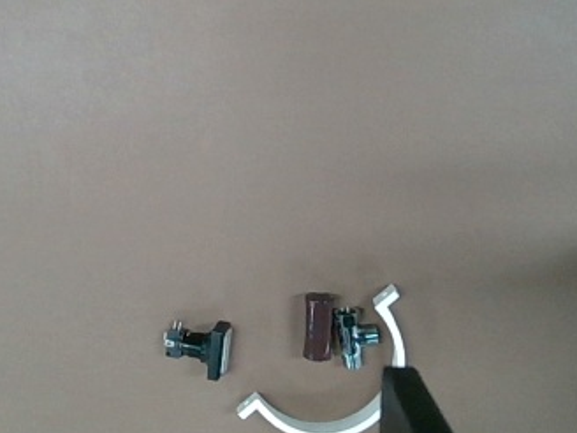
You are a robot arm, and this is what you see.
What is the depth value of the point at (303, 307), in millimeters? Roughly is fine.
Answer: about 703 millimeters
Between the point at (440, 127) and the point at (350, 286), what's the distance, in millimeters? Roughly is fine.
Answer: about 180 millimeters
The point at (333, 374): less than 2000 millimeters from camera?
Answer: yes
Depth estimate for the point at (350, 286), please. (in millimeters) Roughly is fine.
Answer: about 700 millimeters
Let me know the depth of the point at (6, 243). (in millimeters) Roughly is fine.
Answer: about 680 millimeters
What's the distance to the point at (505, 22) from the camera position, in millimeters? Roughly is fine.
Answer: about 661 millimeters
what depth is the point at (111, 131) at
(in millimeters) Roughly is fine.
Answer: about 665 millimeters
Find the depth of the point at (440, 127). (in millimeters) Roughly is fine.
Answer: about 677 millimeters
